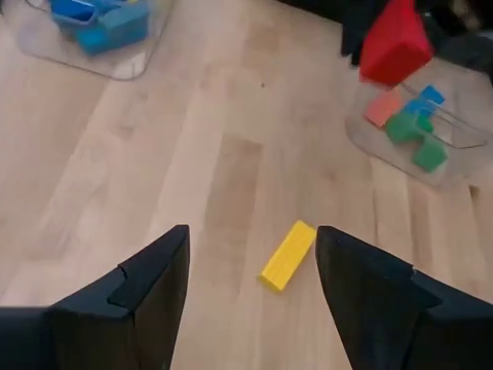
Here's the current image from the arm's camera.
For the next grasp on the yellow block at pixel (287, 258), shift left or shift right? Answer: right
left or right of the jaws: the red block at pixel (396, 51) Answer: Confirmed: right.
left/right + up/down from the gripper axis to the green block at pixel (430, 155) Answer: Move 0.252 m to the right and 0.048 m down.
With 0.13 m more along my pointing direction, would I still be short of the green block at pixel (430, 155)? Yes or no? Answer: yes
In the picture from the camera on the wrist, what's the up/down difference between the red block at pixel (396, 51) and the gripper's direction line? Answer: Approximately 0.064 m up.
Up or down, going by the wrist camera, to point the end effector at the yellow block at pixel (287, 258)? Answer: Needs to go down.
